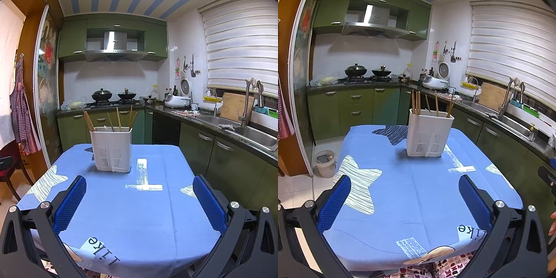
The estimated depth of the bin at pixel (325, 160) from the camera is 1.06 m.
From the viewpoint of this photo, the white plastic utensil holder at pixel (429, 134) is 0.43 m away.
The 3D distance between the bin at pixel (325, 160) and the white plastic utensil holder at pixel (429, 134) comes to 1.16 m.
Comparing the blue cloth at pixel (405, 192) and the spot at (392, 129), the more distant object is the spot at (392, 129).
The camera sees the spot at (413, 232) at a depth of 0.23 m.
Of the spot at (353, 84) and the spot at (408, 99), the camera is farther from the spot at (408, 99).
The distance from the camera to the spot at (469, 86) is 1.49 m.
